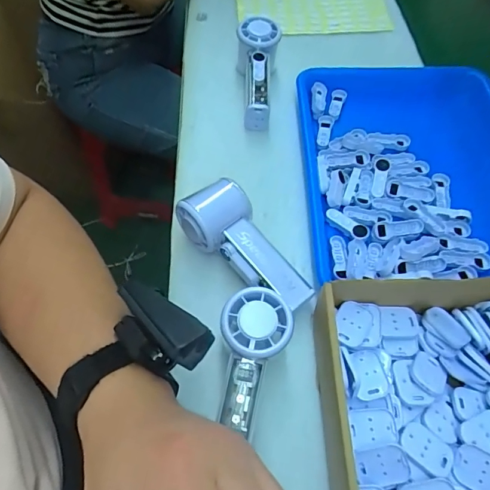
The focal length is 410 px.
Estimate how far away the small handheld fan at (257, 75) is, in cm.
53.3
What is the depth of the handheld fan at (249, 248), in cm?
40.2
